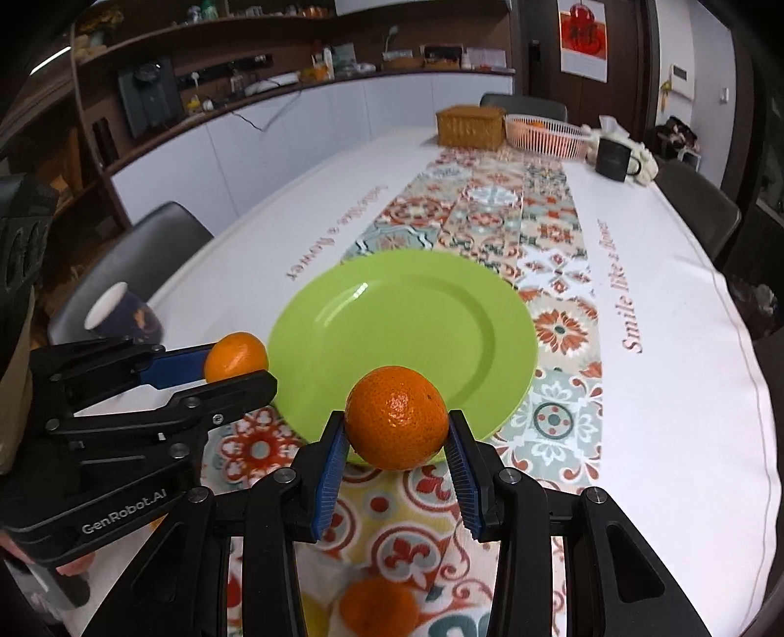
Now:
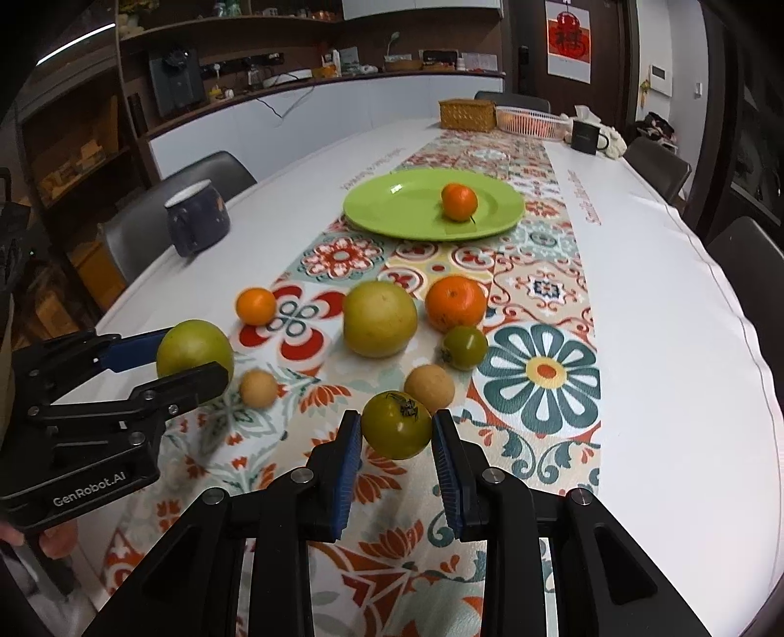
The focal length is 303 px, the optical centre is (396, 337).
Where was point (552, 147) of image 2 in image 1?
[574, 173]
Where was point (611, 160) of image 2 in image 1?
[642, 188]
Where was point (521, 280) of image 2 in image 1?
hidden
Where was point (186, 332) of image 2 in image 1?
moved
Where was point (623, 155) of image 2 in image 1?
[654, 179]
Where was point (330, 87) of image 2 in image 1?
[320, 92]
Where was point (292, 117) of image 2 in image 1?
[275, 129]
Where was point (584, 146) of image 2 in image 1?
[612, 171]
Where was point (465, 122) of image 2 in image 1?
[468, 139]
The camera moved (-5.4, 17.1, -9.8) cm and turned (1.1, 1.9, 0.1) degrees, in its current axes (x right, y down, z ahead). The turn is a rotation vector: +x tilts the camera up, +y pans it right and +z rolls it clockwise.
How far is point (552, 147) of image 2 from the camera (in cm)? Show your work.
Same point in image 1: (574, 173)
Lens distortion: too large to triangulate
Depth ≈ 63.4 cm
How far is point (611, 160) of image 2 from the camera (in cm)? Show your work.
Same point in image 1: (642, 188)
Lens distortion: too large to triangulate
Depth ≈ 61.4 cm
